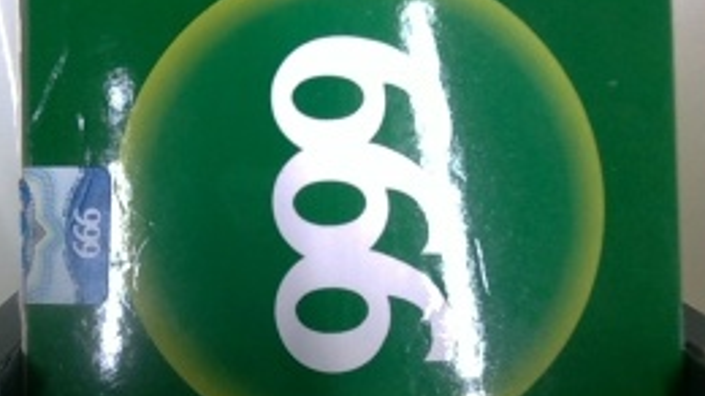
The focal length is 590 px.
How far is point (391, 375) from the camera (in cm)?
5.9
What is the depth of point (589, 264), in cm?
6.0
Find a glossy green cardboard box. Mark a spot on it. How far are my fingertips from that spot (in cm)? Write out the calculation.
Where the fingertips would meet: at (330, 302), depth ≈ 11.2 cm
Glossy green cardboard box: at (351, 183), depth ≈ 5.8 cm
Forward = object depth - fingertip depth = 5.8 - 11.2 = -5.4 cm
Right of the fingertips ≈ -0.2 cm
Down from the fingertips ≈ -1.5 cm
Total distance = √(forward² + right² + down²) = √((-5.4)² + (-0.2)² + (-1.5)²) = 5.6 cm
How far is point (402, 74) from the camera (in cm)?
5.8
